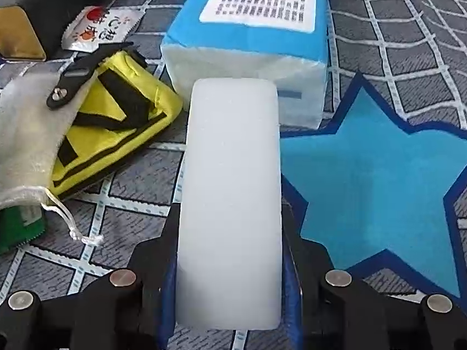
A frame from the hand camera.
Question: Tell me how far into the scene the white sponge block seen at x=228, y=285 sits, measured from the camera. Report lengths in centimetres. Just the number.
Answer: 8.9

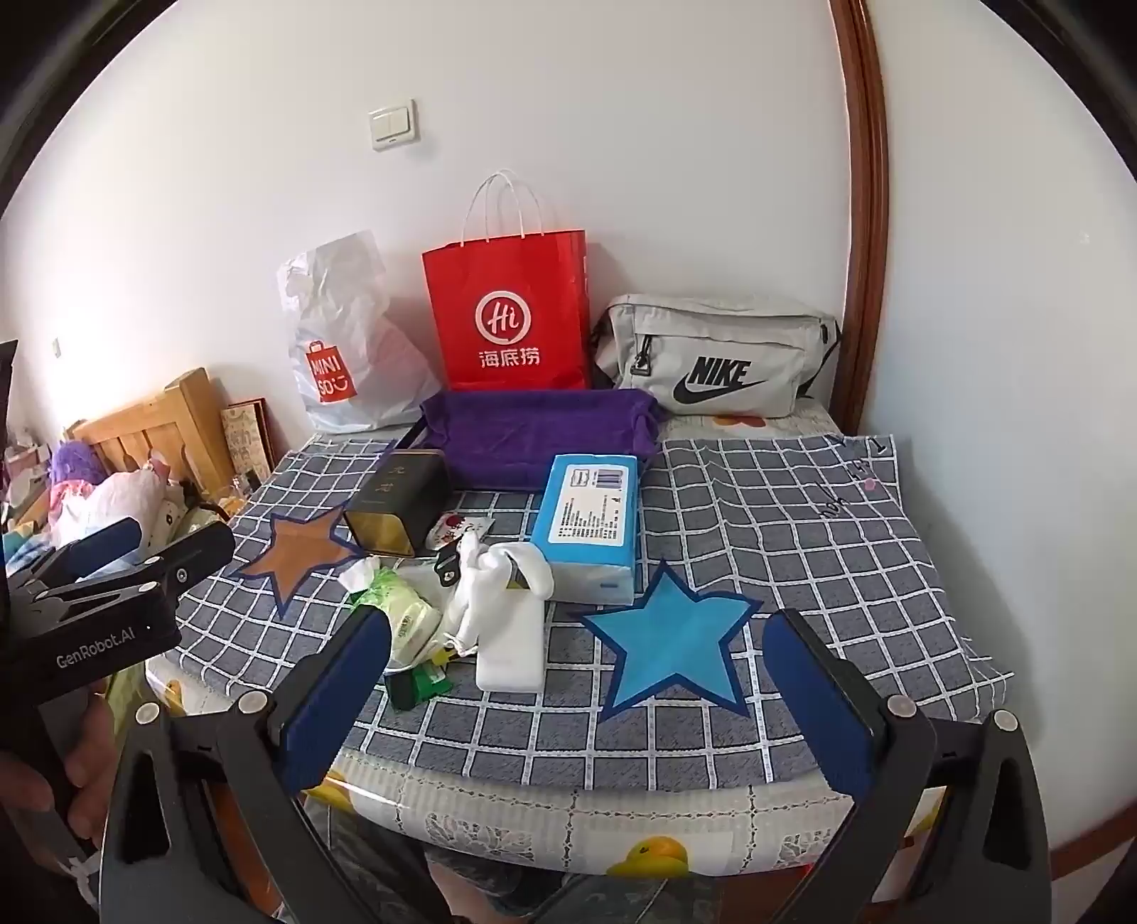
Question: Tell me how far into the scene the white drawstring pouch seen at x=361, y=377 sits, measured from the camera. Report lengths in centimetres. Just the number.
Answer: 59.2

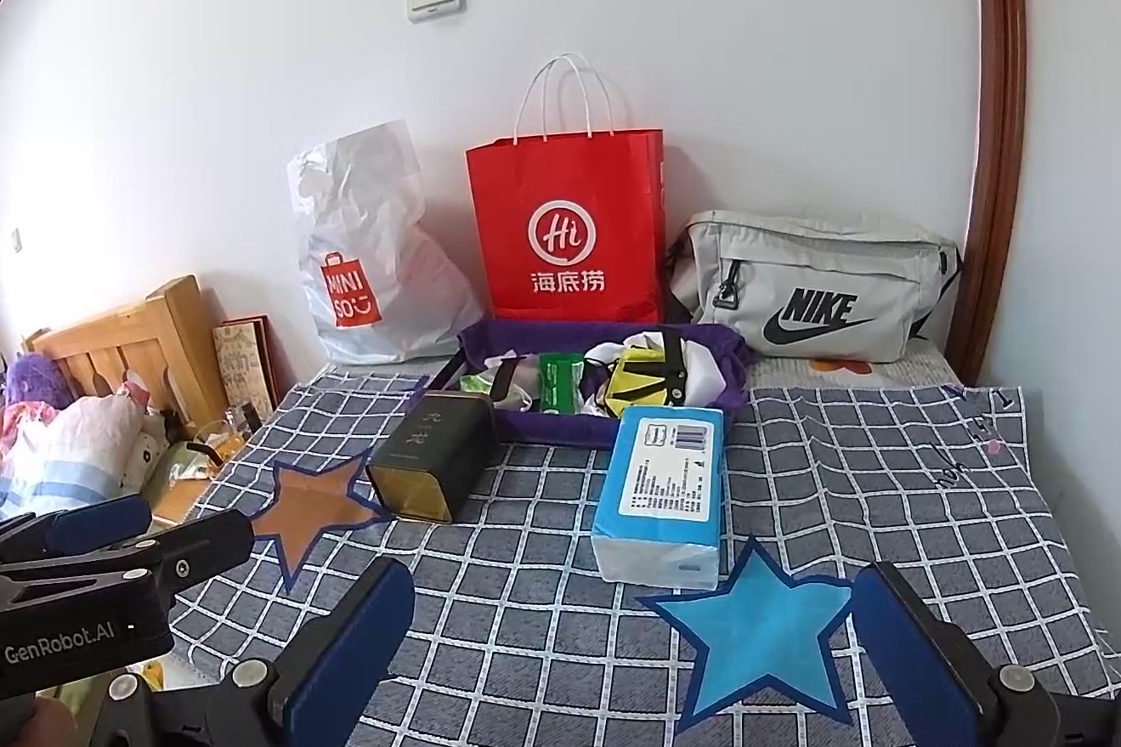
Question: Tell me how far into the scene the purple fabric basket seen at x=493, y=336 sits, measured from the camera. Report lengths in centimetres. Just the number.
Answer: 68.5

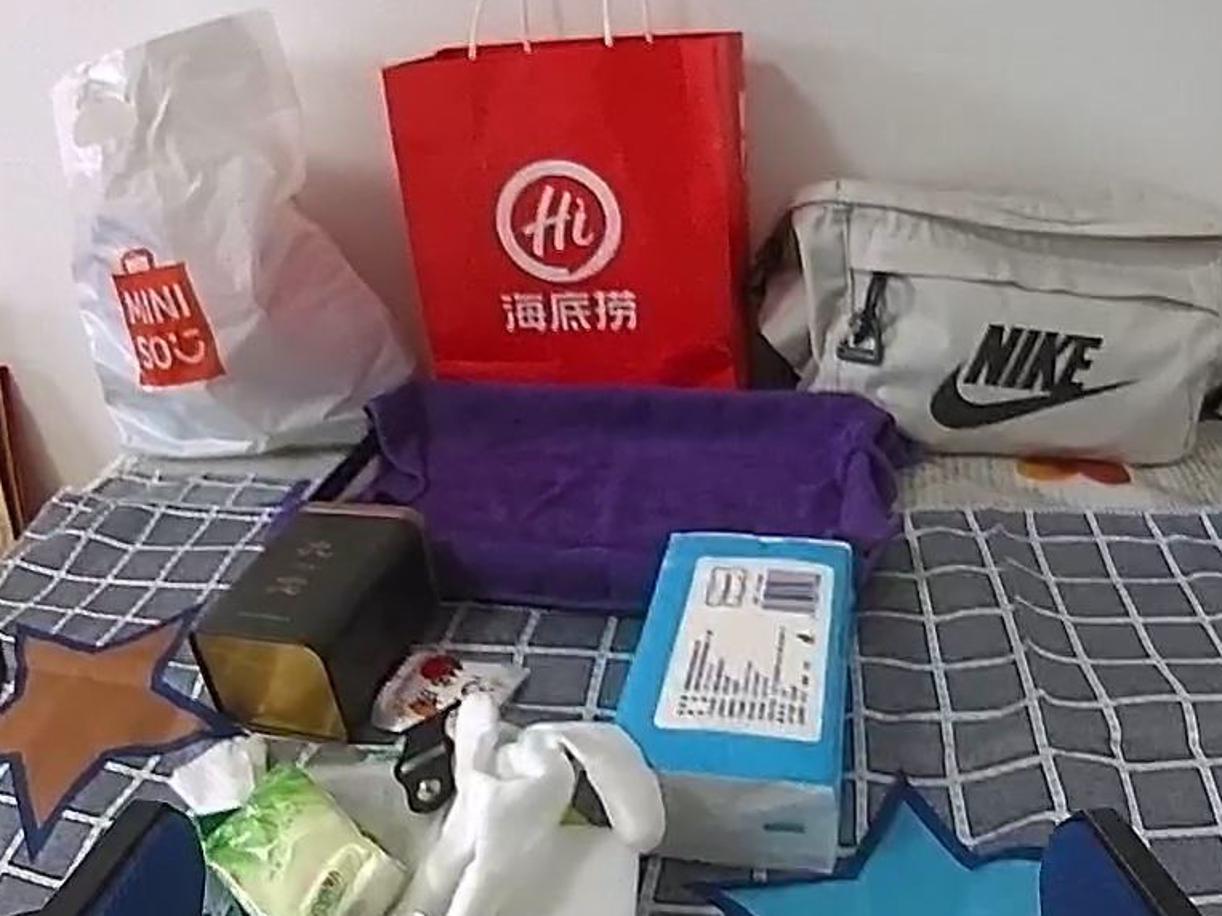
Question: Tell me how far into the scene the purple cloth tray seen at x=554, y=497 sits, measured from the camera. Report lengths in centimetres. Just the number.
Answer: 62.9

